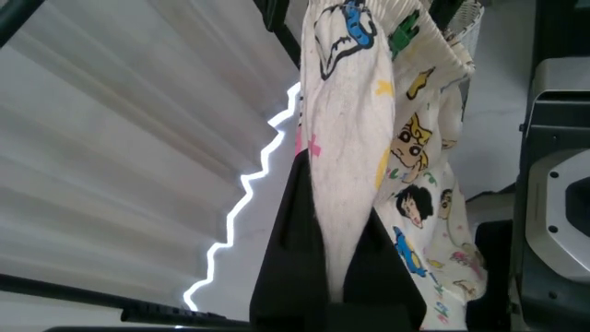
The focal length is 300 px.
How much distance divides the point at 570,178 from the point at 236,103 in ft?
4.042

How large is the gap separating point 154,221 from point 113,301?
0.665 m

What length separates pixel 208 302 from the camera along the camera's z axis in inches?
51.50

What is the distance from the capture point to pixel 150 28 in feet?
3.363

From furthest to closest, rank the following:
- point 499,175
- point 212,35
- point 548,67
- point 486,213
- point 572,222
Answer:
1. point 212,35
2. point 499,175
3. point 486,213
4. point 548,67
5. point 572,222

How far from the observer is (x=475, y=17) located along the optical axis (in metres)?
0.828

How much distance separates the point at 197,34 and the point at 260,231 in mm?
868

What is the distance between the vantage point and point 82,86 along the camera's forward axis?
903 millimetres

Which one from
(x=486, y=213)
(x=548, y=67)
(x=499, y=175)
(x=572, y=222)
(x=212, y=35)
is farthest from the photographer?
(x=212, y=35)

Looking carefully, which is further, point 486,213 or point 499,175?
point 499,175

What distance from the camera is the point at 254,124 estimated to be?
1.471 metres

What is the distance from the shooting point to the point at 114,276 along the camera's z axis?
109.9cm

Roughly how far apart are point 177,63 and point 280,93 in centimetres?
59.8

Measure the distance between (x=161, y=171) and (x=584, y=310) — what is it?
118.2 cm

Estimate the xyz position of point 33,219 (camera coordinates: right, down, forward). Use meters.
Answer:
(-0.760, 0.150, 0.871)

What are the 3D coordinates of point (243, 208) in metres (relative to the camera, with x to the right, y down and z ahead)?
(-0.237, 0.197, 1.474)

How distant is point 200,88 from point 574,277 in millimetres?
1219

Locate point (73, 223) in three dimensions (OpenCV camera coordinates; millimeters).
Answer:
(-703, 176, 954)

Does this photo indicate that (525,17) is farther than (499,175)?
Yes

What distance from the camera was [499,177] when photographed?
101.4 centimetres

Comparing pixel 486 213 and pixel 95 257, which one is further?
pixel 95 257

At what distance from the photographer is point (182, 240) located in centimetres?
129.0

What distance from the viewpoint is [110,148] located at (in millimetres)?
1000
